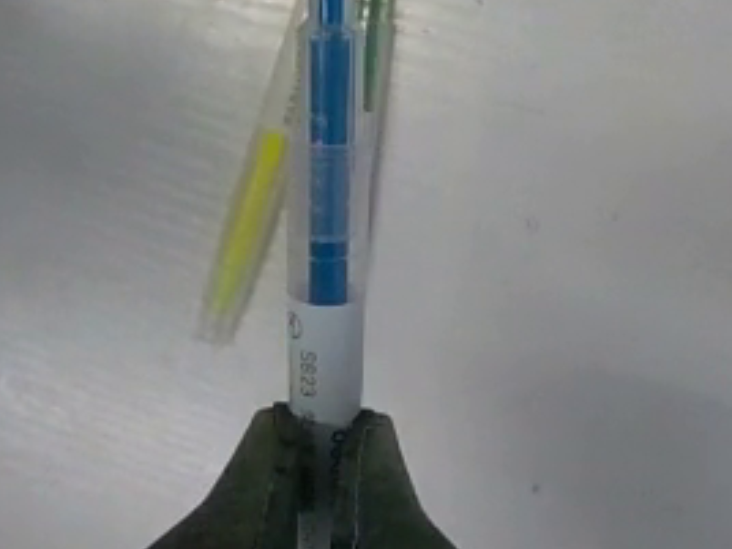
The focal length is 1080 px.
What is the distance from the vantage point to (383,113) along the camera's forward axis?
0.807 ft

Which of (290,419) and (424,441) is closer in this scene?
(290,419)

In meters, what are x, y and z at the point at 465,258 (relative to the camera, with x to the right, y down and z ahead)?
(0.023, -0.004, 0.249)

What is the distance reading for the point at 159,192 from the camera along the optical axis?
25.6 cm

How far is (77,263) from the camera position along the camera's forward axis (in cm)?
26.2

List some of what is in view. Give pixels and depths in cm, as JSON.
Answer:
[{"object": "blue-and-white pen", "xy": [329, 173], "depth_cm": 13.1}]

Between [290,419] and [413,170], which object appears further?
[413,170]

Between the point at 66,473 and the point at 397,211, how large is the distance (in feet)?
0.353

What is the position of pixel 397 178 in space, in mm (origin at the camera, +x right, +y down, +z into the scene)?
(7, -22, 248)

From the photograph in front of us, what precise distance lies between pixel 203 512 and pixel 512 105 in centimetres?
15.8

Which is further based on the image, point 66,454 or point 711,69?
point 66,454

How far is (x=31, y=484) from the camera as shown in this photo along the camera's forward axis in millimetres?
272

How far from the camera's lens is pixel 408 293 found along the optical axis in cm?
25.2

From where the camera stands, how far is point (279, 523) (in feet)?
0.335

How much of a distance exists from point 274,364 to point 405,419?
3.4 centimetres

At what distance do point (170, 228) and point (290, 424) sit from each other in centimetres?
13.0

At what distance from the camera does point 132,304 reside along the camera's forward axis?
0.261 meters

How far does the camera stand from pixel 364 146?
246mm
